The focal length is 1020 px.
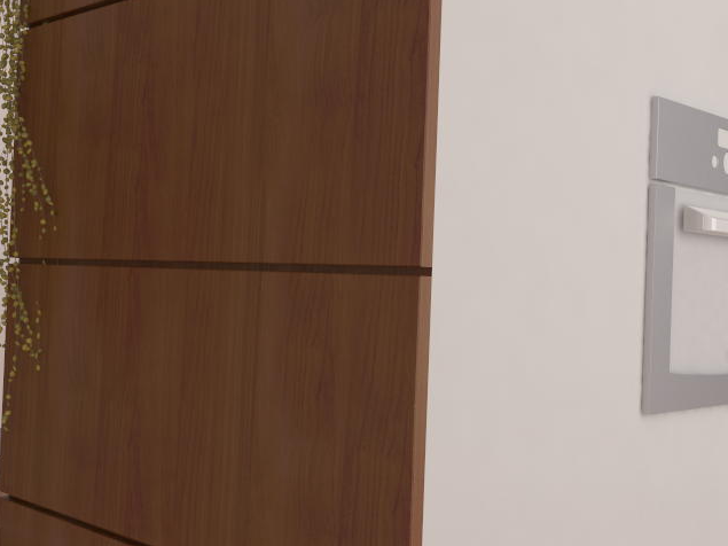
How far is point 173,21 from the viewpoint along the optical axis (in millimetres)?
1417

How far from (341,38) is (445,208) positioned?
0.80ft

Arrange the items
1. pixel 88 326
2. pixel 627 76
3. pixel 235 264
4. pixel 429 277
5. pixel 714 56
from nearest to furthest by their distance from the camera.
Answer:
pixel 429 277 → pixel 235 264 → pixel 627 76 → pixel 88 326 → pixel 714 56

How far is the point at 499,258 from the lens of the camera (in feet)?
4.00

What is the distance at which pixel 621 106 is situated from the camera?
1.43m

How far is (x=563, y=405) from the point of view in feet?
4.37

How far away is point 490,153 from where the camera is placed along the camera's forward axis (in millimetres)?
1200

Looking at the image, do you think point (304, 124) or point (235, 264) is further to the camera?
point (235, 264)

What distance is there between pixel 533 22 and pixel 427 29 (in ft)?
0.68

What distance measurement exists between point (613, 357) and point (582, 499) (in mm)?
199

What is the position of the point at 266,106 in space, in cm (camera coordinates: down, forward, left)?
(-21, 128, 12)

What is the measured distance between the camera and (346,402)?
1173 mm

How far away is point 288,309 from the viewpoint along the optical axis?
1.24m

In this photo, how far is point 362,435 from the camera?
1.16m

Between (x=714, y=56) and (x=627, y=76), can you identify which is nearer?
(x=627, y=76)

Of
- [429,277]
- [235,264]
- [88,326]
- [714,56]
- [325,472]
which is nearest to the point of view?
[429,277]

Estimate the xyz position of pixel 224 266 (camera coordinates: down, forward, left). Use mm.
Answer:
(-8, 1357, 188)

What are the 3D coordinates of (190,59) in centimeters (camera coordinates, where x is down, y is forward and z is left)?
(-30, 139, 24)

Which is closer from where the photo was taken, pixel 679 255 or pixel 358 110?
pixel 358 110

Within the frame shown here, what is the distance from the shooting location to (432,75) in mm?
1117

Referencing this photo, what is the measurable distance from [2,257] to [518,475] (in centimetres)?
439

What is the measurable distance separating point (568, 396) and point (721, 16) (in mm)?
721

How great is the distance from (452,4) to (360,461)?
523mm
